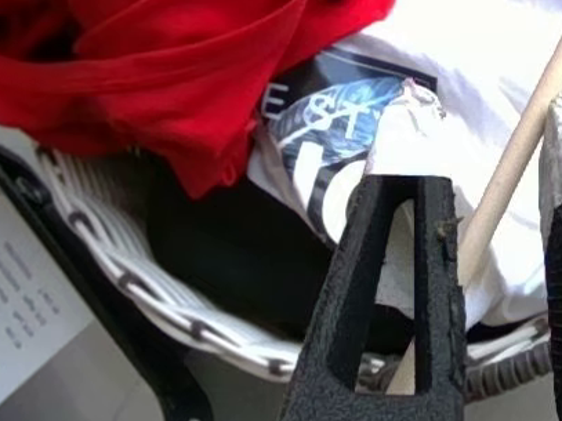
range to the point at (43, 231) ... 558 mm.
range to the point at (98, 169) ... 490 mm.
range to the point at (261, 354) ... 412 mm.
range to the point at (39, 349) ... 546 mm.
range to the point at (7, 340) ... 553 mm.
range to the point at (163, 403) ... 522 mm.
